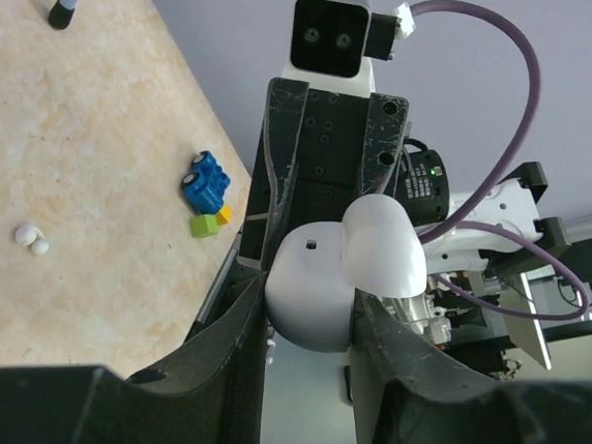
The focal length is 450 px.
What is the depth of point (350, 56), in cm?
25.4
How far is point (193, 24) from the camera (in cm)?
70.2
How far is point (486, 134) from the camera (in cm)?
74.9
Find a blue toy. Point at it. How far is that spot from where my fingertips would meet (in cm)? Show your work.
Where the fingertips would meet: pixel (309, 292), depth ≈ 14.9 cm
Blue toy: pixel (206, 182), depth ≈ 59.7 cm
Ahead = object depth - fingertip depth = 59.7 - 14.9 = 44.8 cm
Right of the fingertips ≈ -13.7 cm
Down from the fingertips ≈ -8.8 cm
Total distance = √(ahead² + right² + down²) = √(44.8² + (-13.7)² + (-8.8)²) = 47.7 cm
